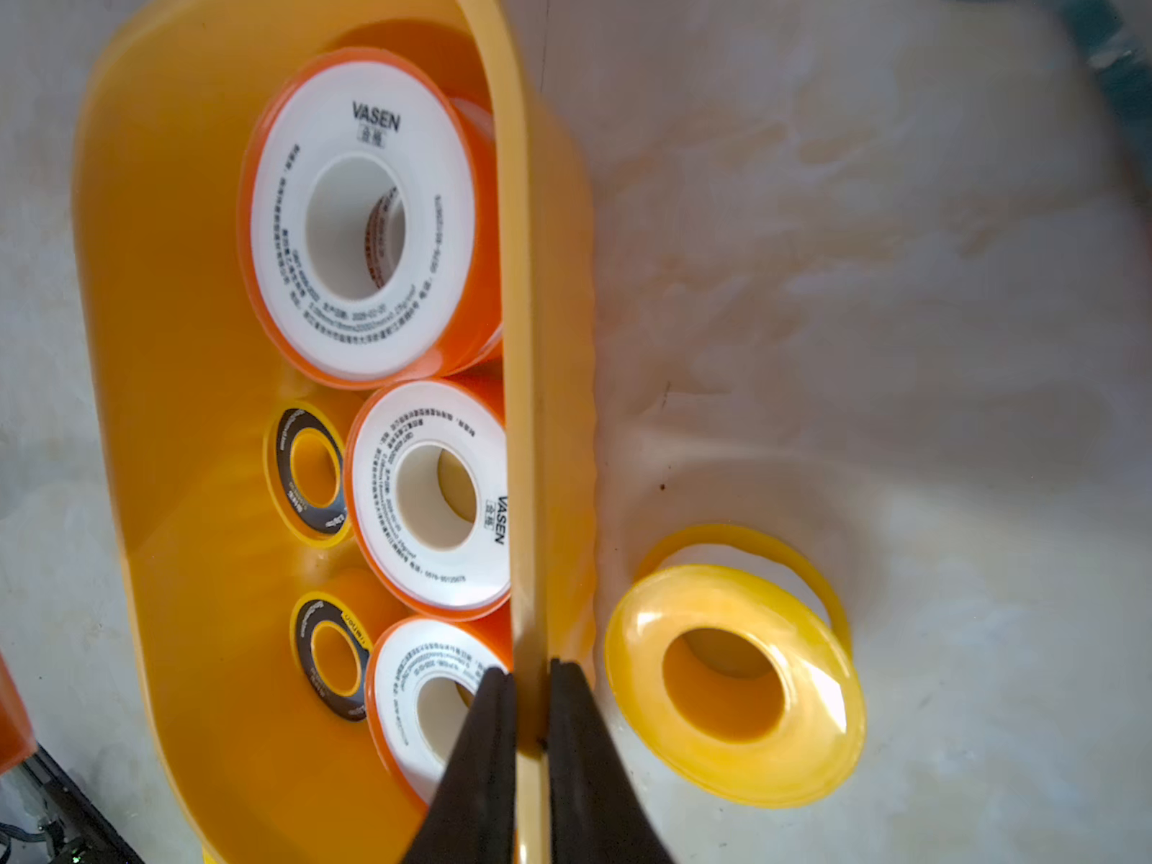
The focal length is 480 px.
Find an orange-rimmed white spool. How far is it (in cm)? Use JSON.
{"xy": [367, 193], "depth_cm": 13.1}
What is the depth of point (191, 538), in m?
0.185
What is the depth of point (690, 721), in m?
0.123
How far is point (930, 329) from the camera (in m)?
0.109
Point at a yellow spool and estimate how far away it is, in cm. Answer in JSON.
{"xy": [756, 730], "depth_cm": 11.8}
